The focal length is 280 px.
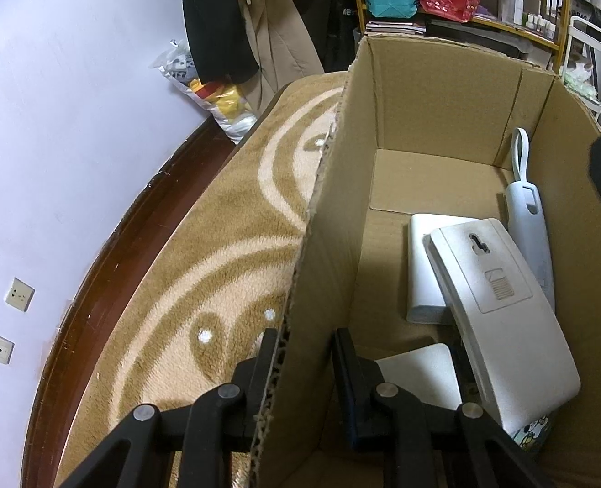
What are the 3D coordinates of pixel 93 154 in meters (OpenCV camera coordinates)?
(-0.650, -0.297, 0.682)

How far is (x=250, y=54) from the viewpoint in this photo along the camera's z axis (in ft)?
2.419

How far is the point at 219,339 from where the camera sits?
0.189m

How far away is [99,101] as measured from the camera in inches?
24.56

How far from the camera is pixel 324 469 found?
115mm

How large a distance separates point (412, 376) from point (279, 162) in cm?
23.1

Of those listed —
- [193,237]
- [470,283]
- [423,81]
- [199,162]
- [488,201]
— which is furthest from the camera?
[199,162]

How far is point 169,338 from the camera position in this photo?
0.648 ft

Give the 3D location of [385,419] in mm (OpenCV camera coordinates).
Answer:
(23, 47, 63)

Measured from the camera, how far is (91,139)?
2.145 feet

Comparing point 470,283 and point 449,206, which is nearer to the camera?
point 470,283

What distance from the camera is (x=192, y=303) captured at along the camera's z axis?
0.210m

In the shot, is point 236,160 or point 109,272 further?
point 109,272

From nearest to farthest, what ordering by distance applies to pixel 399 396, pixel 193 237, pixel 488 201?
pixel 399 396, pixel 488 201, pixel 193 237

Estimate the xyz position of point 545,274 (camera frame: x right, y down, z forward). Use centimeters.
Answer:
(14.7, 1.5, 12.1)

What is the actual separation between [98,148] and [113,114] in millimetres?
118

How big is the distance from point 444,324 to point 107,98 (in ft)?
3.258

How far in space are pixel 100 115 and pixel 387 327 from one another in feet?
3.125

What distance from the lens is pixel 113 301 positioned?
816 mm

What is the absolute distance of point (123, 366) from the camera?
7.61 inches

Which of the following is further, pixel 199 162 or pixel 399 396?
pixel 199 162

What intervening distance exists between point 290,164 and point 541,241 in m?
0.227

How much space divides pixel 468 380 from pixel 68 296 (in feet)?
3.561
